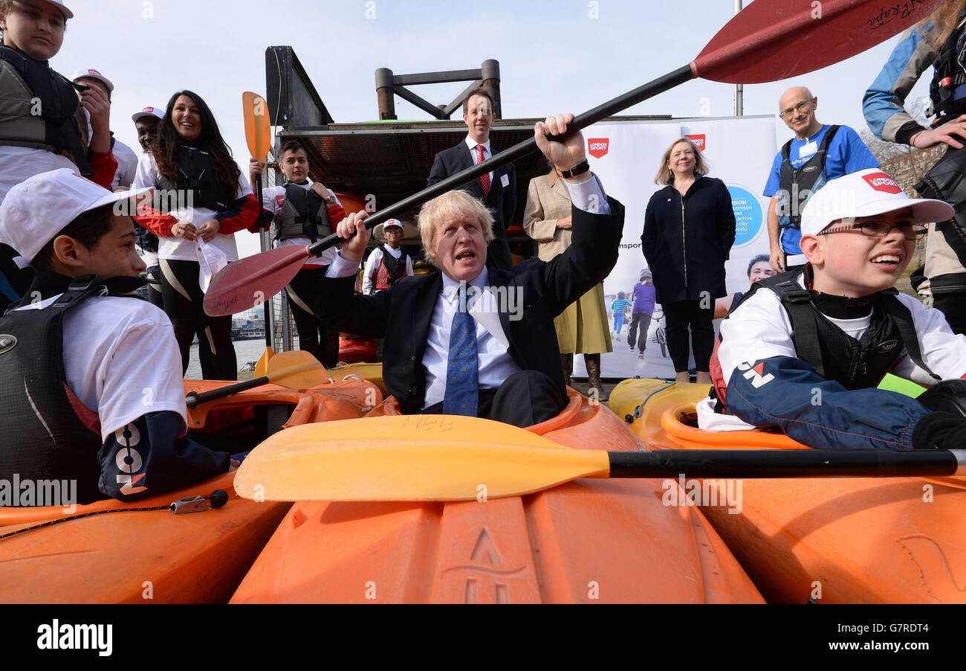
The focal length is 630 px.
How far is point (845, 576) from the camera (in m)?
0.926
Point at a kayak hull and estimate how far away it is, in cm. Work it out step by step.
Position in the image: (506, 541)
Edge pixels: (259, 557), (715, 534)
Size in pixels = √((715 − 259)² + (557 − 534)²) = 457 px
True size ≈ 65.1 cm
Distance from the camera = focal length × true size ÷ size in pixels = 630 × 65.1 ÷ 457 = 89.7 cm
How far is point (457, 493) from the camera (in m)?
0.979
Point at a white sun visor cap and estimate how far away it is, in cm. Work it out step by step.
Position in the image: (866, 201)
Edge pixels: (805, 203), (947, 203)
Size in pixels = 947 − 805 = 142 px
True size ≈ 28.4 cm
Distance from the camera = focal length × true size ÷ size in pixels = 630 × 28.4 ÷ 142 = 126.0 cm
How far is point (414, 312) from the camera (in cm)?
175.8
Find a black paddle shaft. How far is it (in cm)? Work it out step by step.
Position in the image: (517, 152)
Edge pixels: (311, 251), (691, 71)
Size in pixels = √((691 − 311)² + (251 − 71)²) = 420 px
True size ≈ 104.3 cm
Distance from the camera = focal length × true size ÷ size in pixels = 630 × 104.3 ÷ 420 = 156.4 cm
